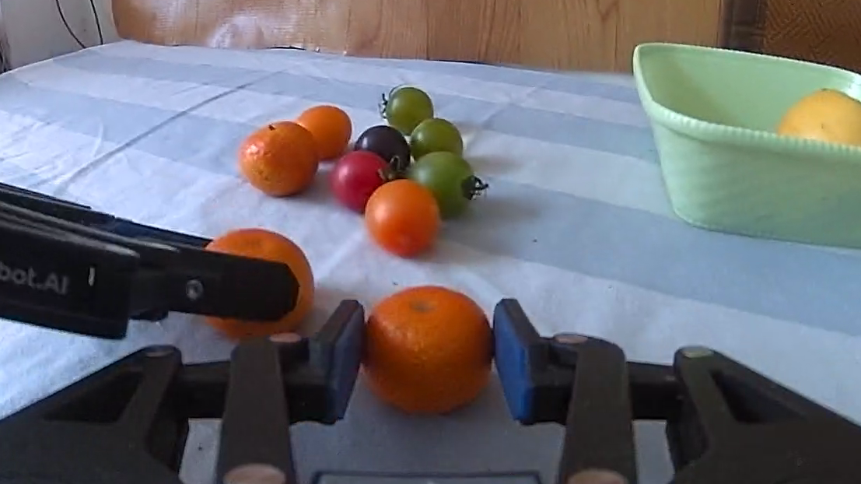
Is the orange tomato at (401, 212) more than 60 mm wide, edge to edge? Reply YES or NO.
NO
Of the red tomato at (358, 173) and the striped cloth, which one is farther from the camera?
the striped cloth
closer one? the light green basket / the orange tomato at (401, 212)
the orange tomato
